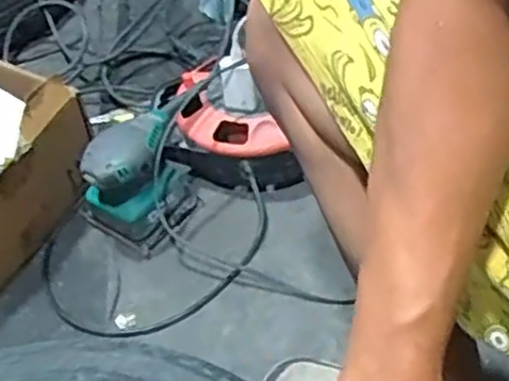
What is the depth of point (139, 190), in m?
0.83
